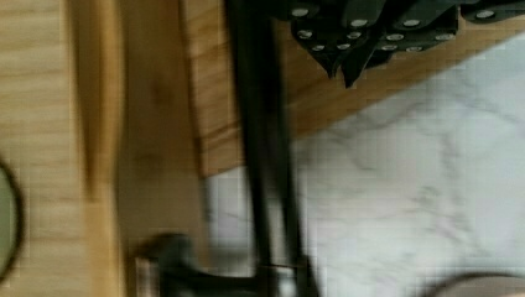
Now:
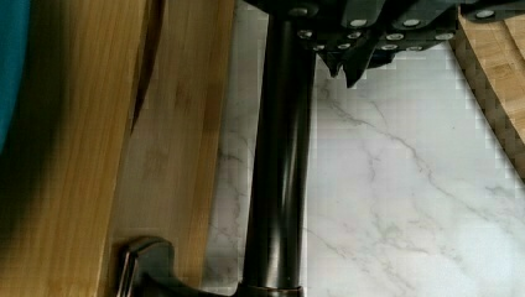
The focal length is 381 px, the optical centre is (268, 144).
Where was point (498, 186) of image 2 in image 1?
hidden
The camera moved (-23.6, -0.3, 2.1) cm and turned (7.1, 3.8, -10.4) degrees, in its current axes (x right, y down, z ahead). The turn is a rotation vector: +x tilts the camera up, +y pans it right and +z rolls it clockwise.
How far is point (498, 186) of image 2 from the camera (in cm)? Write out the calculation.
Same point in image 1: hidden, so can't triangulate
Depth: about 22.5 cm
